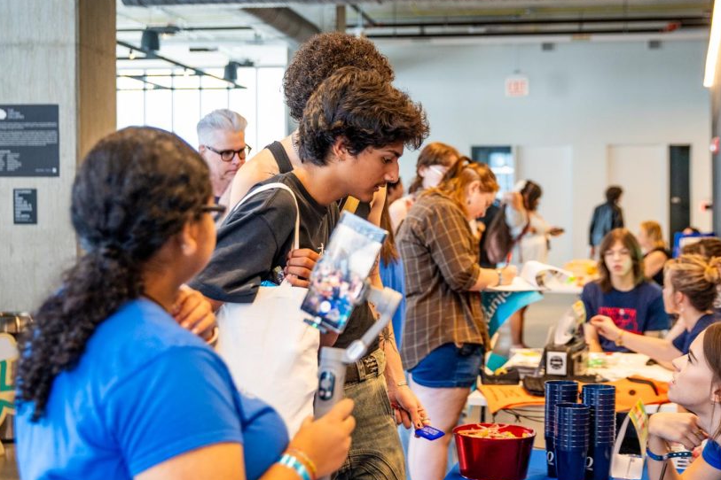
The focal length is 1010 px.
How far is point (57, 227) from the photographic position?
578 cm

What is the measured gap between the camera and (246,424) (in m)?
1.25

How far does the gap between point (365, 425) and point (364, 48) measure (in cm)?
84

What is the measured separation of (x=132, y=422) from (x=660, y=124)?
16500 mm

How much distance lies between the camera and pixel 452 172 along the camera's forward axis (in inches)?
171

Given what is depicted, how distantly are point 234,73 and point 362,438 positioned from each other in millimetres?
16512

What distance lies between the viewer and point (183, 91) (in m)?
20.1

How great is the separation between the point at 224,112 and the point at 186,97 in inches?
656

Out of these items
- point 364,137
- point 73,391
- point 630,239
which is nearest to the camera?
point 73,391

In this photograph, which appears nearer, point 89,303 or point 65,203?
point 89,303

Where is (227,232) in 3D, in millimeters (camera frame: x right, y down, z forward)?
(-246, -14, 1870)

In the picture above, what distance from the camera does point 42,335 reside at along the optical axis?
1197 mm

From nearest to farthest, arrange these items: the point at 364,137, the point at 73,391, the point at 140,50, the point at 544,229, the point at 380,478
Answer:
the point at 73,391 < the point at 364,137 < the point at 380,478 < the point at 544,229 < the point at 140,50

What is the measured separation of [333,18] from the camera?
14.2 meters

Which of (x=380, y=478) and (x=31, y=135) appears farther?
(x=31, y=135)

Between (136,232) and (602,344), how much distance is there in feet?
14.6

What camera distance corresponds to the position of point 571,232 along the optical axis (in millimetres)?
16949

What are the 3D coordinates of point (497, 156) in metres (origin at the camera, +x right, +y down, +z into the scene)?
(2.37, -1.44, 17.23)

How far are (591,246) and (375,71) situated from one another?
41.0ft

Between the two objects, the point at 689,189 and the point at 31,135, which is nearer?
the point at 31,135

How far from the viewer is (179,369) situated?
112cm

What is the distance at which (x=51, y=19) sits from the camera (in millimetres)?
5709

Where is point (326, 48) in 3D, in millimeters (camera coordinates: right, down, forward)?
(-73, -419, 2190)
